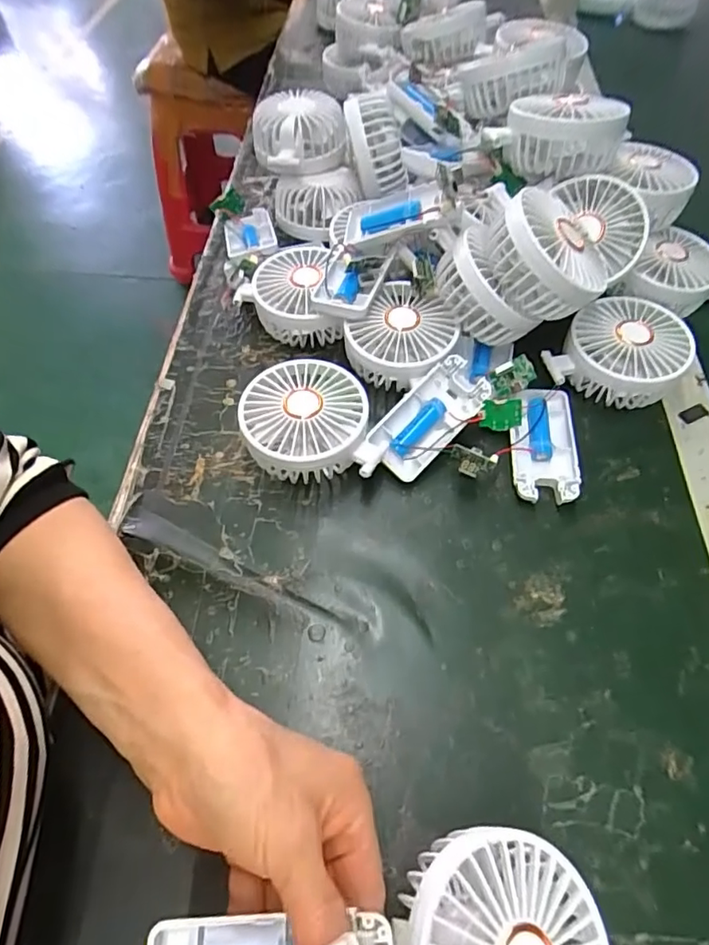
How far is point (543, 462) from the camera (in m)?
0.38
